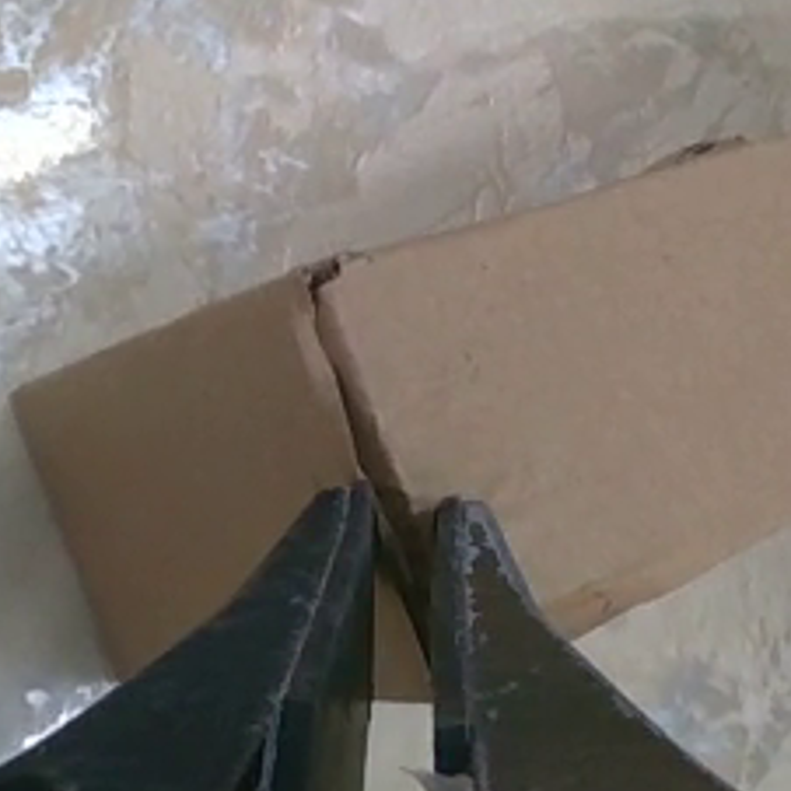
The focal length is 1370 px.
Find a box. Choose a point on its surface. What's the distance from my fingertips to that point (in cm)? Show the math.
Where the fingertips would meet: at (402, 527), depth ~ 14.8 cm
Box: at (659, 362), depth ~ 17.4 cm
Forward = object depth - fingertip depth = 17.4 - 14.8 = 2.6 cm
Right of the fingertips ~ 3.1 cm
Down from the fingertips ~ -1.7 cm
Distance = sqrt(forward**2 + right**2 + down**2) = sqrt(2.6**2 + 3.1**2 + (-1.7)**2) = 4.4 cm
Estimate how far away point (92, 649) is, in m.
0.217
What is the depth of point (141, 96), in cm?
24.2
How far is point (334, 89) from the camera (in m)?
0.268
